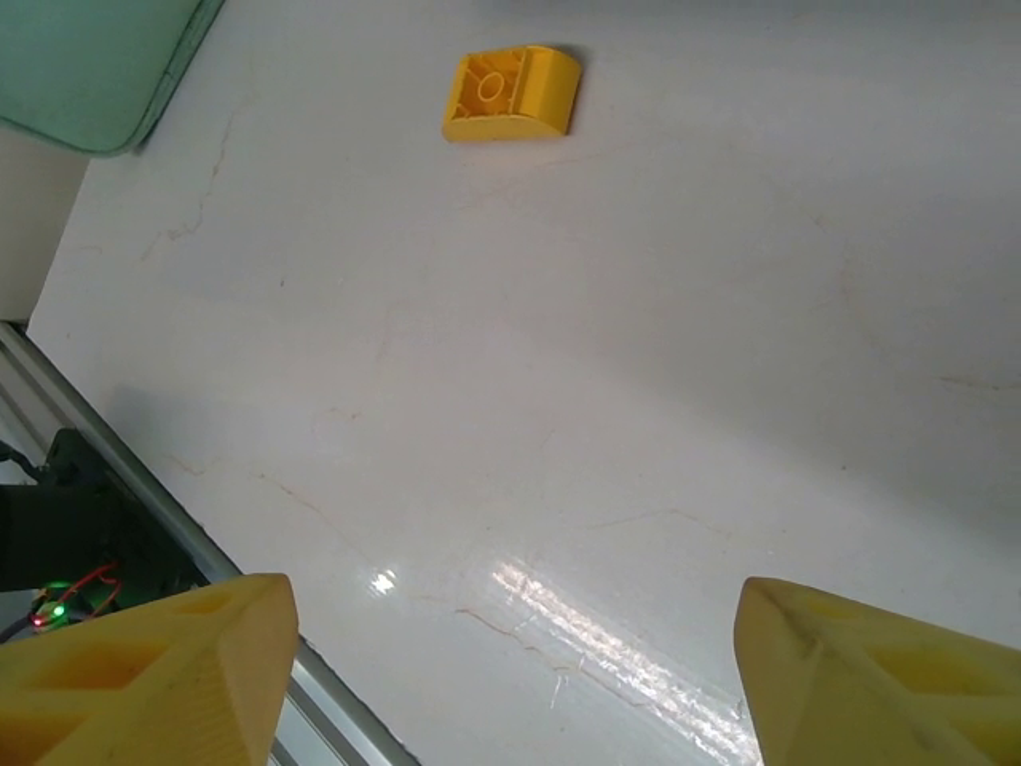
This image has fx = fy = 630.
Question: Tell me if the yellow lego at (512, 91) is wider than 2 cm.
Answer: yes

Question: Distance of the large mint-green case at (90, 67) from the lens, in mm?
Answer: 425 mm

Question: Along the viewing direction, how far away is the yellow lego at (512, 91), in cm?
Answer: 26.6 cm

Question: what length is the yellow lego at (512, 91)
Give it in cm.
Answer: 5.6 cm

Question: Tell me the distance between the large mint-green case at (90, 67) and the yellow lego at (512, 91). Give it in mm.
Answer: 341 mm

